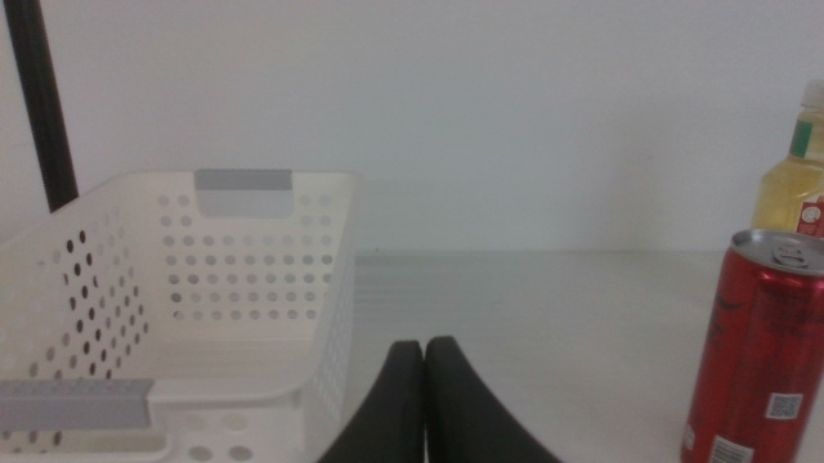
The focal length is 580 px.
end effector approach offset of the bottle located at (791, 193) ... 303 millimetres.
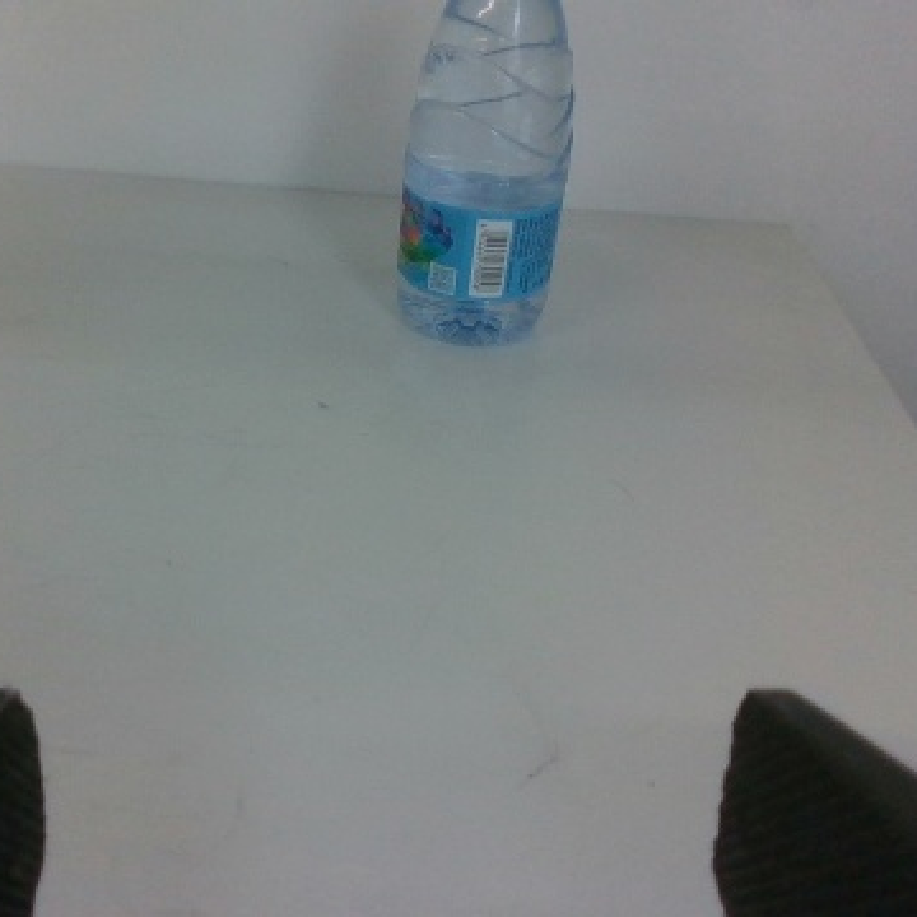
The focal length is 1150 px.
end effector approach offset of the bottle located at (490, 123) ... 354 millimetres.
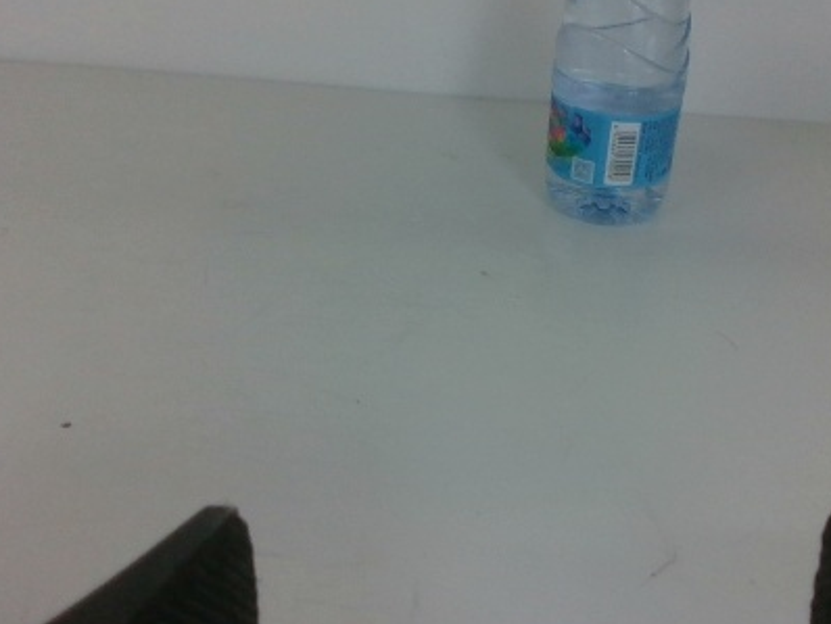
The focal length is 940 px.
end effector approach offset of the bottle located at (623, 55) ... 354 millimetres.
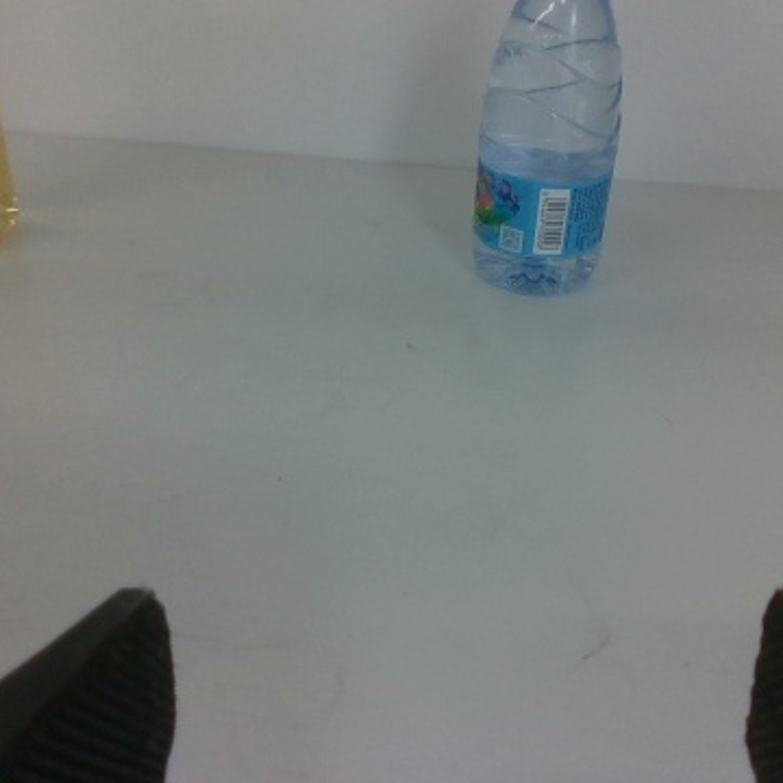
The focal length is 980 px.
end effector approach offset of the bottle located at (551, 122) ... 356 millimetres.
